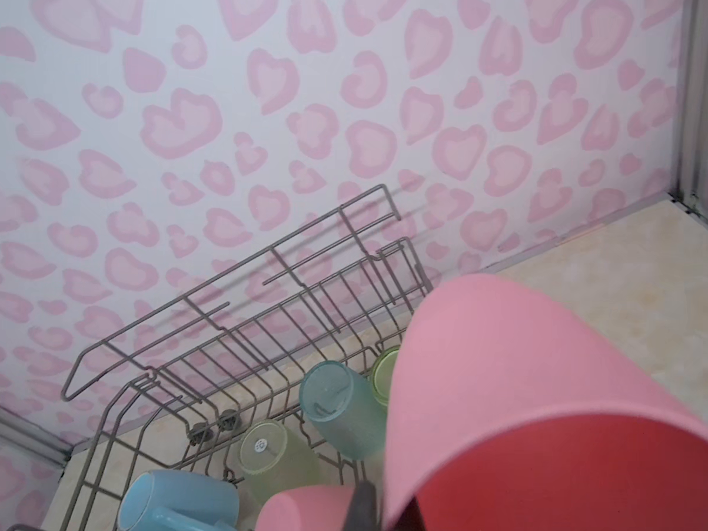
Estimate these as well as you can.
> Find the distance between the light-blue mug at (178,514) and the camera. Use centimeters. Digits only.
41.7
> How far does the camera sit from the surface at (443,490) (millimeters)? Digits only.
130
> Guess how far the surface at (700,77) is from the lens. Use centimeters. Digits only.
46.1
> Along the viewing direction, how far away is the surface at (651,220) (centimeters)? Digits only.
53.7
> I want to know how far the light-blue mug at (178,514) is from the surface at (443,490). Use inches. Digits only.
15.6
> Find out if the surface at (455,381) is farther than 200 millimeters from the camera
no
